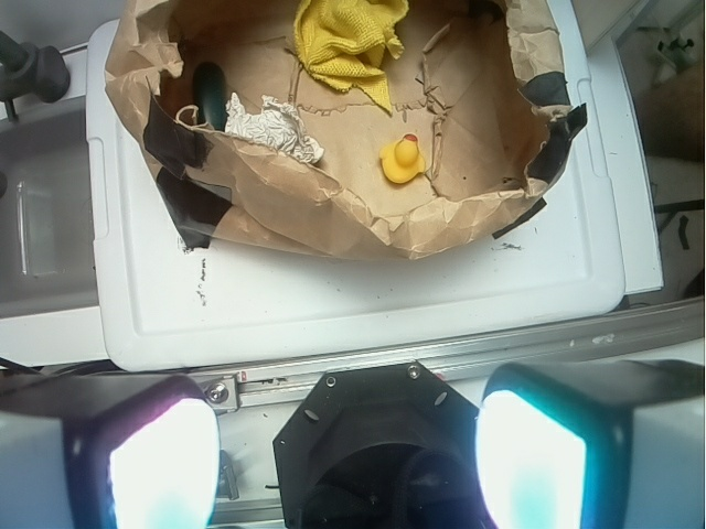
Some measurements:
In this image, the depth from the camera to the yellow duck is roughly 0.263 metres.
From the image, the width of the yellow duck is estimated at 0.029 metres.
